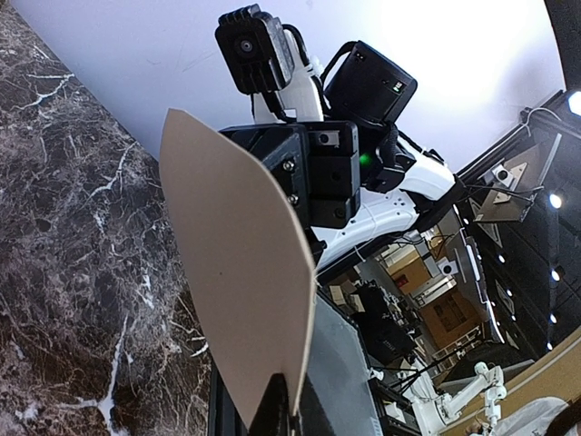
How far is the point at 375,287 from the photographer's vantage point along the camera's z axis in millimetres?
3514

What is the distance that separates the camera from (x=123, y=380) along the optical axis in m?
0.225

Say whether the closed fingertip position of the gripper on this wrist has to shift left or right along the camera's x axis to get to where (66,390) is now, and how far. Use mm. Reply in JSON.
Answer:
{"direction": "left", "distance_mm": 168}

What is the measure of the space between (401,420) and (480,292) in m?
0.438

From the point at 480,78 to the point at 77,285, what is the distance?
0.797 m

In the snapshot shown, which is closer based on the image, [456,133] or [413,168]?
[413,168]

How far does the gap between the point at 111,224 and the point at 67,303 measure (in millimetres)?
129

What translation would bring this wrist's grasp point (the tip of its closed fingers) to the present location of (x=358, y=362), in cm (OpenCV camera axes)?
(19.0, 31.2, 63.1)

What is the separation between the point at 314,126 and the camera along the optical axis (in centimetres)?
19.6

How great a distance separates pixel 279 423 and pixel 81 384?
0.216 meters

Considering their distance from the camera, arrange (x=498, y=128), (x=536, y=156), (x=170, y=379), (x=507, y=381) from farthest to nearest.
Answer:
1. (x=507, y=381)
2. (x=498, y=128)
3. (x=536, y=156)
4. (x=170, y=379)

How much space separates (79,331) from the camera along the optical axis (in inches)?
8.54

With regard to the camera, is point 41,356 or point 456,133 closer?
point 41,356

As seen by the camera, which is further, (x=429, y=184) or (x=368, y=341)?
(x=368, y=341)

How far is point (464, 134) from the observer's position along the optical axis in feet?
2.026

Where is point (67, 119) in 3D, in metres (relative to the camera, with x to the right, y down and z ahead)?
(-0.303, -0.140, 0.351)

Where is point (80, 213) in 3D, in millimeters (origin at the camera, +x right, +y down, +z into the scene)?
(-224, -7, 296)

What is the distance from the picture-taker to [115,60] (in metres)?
0.480

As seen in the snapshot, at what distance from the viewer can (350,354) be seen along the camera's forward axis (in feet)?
2.361

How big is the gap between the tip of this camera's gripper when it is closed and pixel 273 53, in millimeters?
161

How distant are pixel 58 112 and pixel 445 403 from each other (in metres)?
1.168

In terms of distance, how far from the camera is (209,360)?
1.101ft

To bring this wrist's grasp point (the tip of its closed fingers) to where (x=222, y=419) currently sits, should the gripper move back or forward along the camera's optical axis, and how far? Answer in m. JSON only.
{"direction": "back", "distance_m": 0.028}

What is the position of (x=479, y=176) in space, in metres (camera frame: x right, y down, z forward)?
(0.482, -0.104, 0.653)

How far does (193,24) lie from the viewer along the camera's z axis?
0.470 meters

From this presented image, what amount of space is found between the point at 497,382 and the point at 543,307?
4996mm

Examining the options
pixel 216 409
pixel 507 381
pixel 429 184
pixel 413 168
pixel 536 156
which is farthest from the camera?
pixel 507 381
